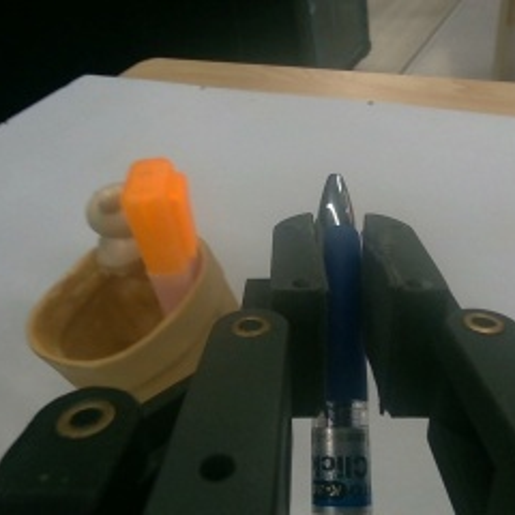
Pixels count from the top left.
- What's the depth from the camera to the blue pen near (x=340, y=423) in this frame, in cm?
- 8cm.
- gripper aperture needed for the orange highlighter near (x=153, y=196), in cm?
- 2cm.
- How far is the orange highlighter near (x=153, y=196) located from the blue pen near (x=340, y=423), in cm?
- 10cm.
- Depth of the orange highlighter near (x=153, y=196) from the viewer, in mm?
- 152mm.
